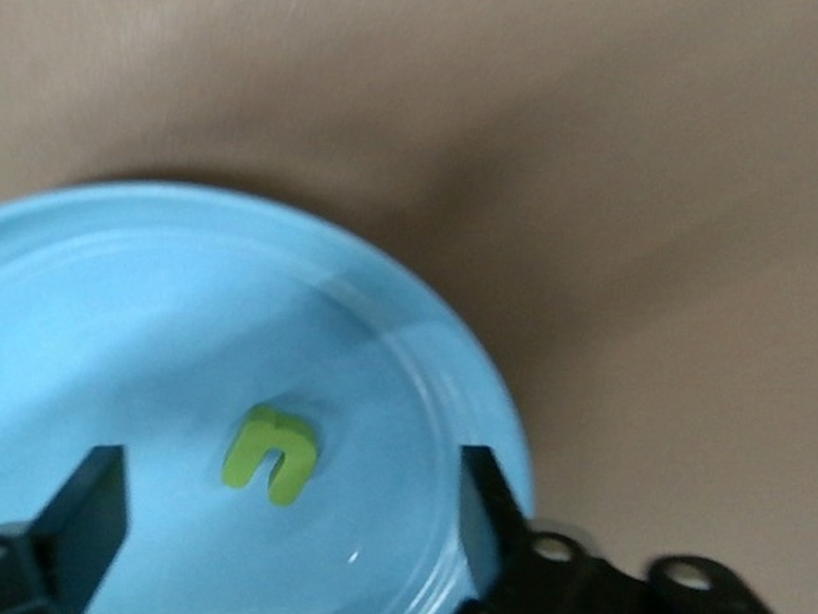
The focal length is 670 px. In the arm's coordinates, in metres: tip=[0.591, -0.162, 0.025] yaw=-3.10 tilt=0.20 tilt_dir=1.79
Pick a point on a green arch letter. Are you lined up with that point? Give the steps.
Green arch letter: at (266, 432)
Where the gripper would land: (294, 422)
Error right in the image ≈ -0.007 m
Error up in the image ≈ -0.002 m
Image right, in the arm's axes = (cos(yaw), sin(yaw)) = (cos(-3.10), sin(-3.10)) = (-0.999, -0.042)
Image up, in the arm's axes = (-sin(yaw), cos(yaw)) = (0.042, -0.999)
Move = error right × image right + error up × image up = -0.007 × (-0.999, -0.042) + (-0.002) × (0.042, -0.999) = (0.007, 0.002) m
Target = tip + move = (0.591, -0.162) + (0.007, 0.002) = (0.598, -0.160) m
Distance to move = √(0.007² + 0.002²) = 0.007 m
Lined up (within 0.02 m)? 0.007 < 0.02, so yes
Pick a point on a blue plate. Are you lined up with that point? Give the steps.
Blue plate: at (66, 321)
Where the gripper would land: (294, 422)
Error right in the image ≈ -0.059 m
Error up in the image ≈ 0.030 m
Image right, in the arm's axes = (cos(yaw), sin(yaw)) = (cos(-3.10), sin(-3.10)) = (-0.999, -0.042)
Image up, in the arm's axes = (-sin(yaw), cos(yaw)) = (0.042, -0.999)
Move = error right × image right + error up × image up = -0.059 × (-0.999, -0.042) + 0.030 × (0.042, -0.999) = (0.060, -0.027) m
Target = tip + move = (0.591, -0.162) + (0.060, -0.027) = (0.651, -0.189) m
Distance to move = √(0.060² + (-0.027)²) = 0.066 m
Lined up (within 0.02 m)? 0.066 ≥ 0.02, so no
